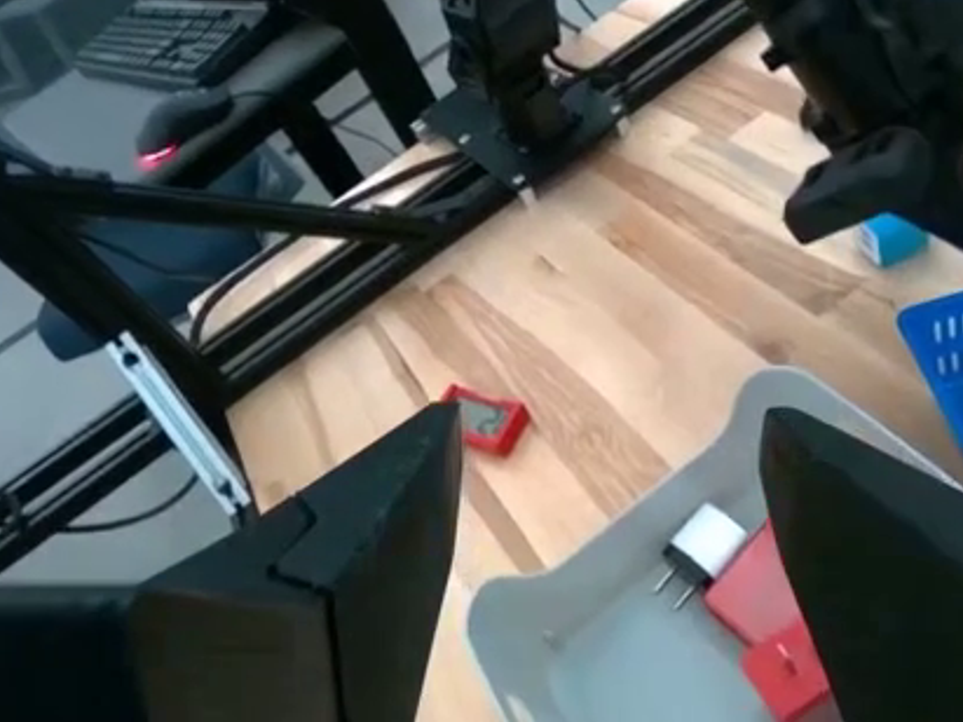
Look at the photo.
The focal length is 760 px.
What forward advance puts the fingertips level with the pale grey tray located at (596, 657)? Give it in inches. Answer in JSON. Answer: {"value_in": 7.7}
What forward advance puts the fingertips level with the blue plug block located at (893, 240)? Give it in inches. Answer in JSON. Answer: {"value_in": 13.8}
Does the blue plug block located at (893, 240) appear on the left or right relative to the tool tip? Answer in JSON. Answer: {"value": "right"}
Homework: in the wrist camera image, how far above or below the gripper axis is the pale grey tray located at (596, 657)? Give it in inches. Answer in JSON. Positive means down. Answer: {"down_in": 9.4}
